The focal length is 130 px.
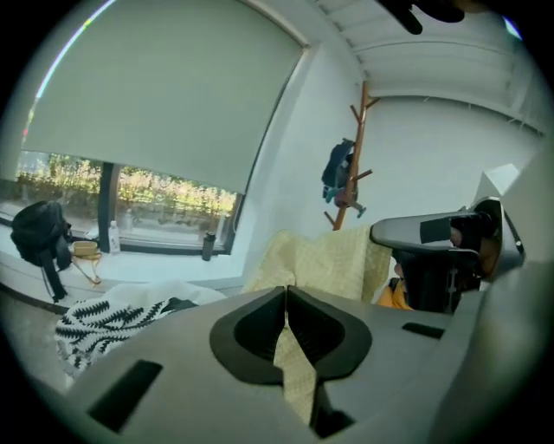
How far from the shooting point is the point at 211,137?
625 mm

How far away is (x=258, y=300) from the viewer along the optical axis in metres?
0.080

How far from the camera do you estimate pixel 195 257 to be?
2.708 ft

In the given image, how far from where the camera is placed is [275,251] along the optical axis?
0.141 metres

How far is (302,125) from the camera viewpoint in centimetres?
76.4

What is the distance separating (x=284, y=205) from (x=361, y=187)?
38.42 inches

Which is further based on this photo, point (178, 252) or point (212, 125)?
point (178, 252)

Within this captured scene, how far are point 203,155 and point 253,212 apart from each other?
18.05 inches

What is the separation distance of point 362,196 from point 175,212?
169.3 cm

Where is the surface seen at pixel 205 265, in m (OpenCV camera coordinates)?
(-0.509, 0.307, 0.793)

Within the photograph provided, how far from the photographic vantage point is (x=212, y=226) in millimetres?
948

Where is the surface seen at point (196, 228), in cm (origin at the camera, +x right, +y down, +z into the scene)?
(-62.1, 5.8, 87.5)

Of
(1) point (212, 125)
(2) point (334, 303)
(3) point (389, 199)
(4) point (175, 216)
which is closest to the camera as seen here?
(2) point (334, 303)

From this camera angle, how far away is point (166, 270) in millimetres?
586

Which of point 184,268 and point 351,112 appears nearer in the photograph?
point 184,268

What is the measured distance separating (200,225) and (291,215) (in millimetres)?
688

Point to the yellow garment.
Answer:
(299,368)

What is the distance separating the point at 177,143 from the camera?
1.722ft
